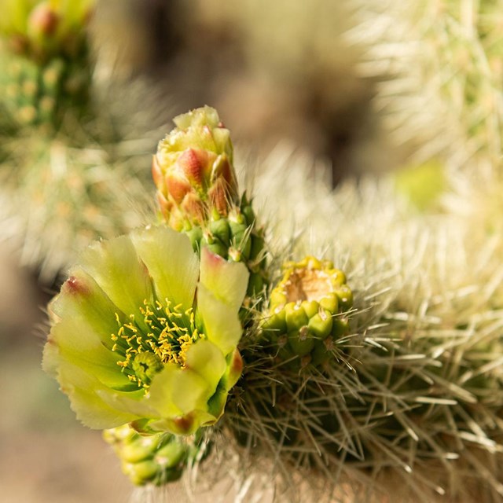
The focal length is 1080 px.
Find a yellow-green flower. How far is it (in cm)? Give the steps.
Location: (147, 333)
Edges: (98, 427), (191, 245)
Span in pixels = sqrt((191 - 98)^2 + (427 - 245)^2) = 204 px
Physical span ≈ 3.8 cm
Distance from the camera = focal length * physical span / span in pixels = 1080 * 3.8 / 204 = 20.1 cm
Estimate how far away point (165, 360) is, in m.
0.20
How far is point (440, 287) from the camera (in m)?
0.28
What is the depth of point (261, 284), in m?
0.23
